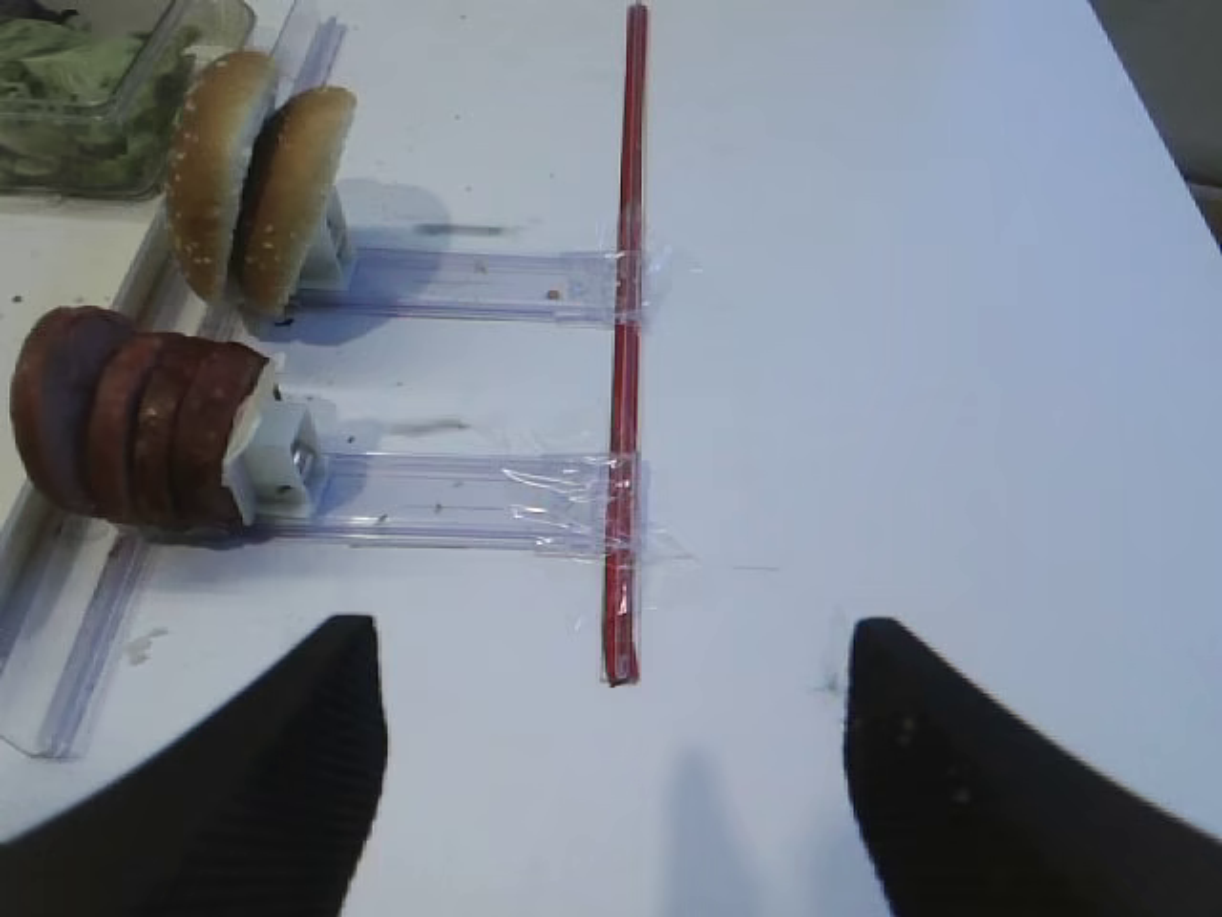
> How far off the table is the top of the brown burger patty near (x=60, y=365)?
7.5 cm
